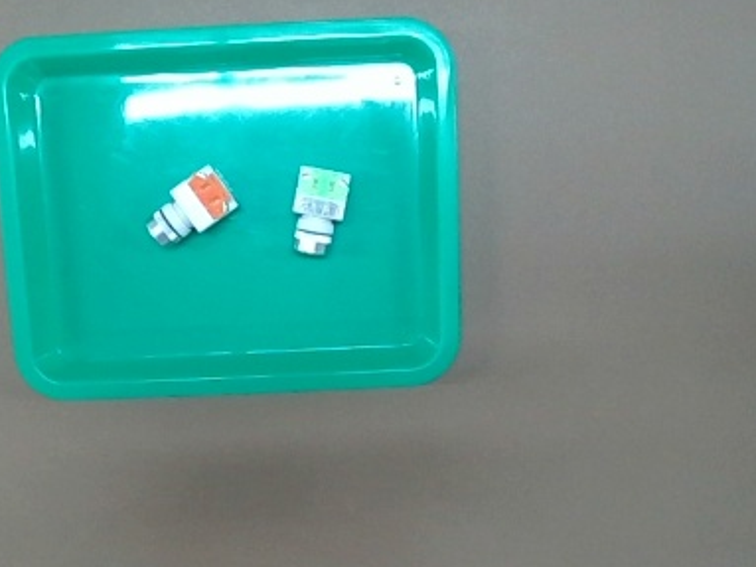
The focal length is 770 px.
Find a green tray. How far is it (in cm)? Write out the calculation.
Pixel: (101, 119)
Edge pixels: (2, 221), (457, 199)
Size in the image = √((457 − 2)² + (221 − 199)²) = 456 px
True size ≈ 32.9 cm
Distance from the camera = focal length × true size ÷ size in the image = 770 × 32.9 ÷ 456 = 55.6 cm
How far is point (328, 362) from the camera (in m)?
0.577
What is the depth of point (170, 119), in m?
0.569
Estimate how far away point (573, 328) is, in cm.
58.6
